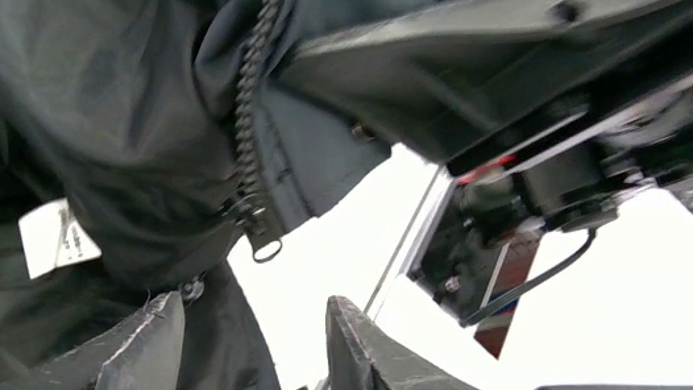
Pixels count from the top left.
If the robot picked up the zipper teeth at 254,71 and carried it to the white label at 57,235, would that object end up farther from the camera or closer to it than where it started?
farther
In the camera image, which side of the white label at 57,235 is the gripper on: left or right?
right
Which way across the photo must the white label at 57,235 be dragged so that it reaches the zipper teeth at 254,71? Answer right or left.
right
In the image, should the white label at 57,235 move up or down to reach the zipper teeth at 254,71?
up
